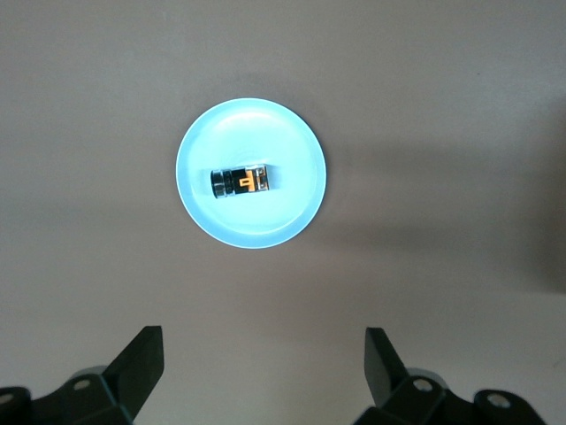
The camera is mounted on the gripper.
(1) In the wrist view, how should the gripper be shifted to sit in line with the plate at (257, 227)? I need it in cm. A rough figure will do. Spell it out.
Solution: Three centimetres to the left, then two centimetres up.
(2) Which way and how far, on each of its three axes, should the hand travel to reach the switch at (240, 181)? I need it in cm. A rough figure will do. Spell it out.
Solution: Four centimetres to the left, then eight centimetres up, then twenty-five centimetres forward.
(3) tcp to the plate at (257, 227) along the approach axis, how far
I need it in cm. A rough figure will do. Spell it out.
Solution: Twenty-nine centimetres.
